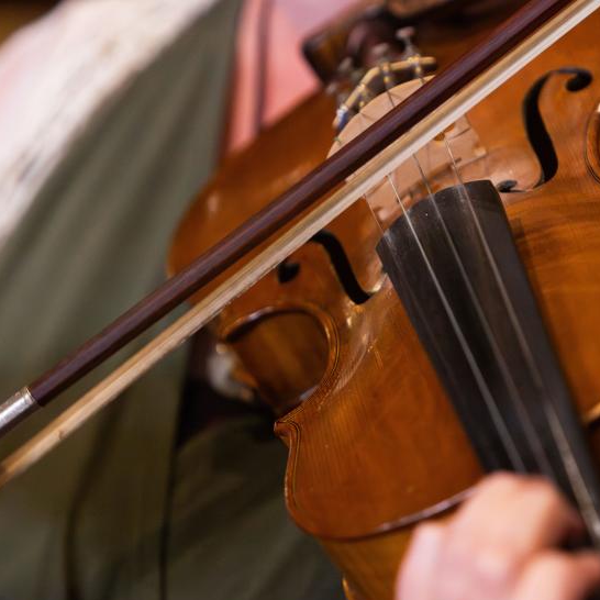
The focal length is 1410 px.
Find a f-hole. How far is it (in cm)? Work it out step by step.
Pixel: (541, 129)
Edge pixels: (521, 190), (565, 67)
Apparent size = √((565 − 521)² + (190 − 67)²) = 131 px
Actual size ≈ 5.8 cm
Distance = focal length × actual size ÷ apparent size = 1410 × 5.8 ÷ 131 = 62.4 cm
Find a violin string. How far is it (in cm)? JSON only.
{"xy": [552, 415], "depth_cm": 46.4}
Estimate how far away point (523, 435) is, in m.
0.467
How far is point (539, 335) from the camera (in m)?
0.491
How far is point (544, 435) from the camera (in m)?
0.462
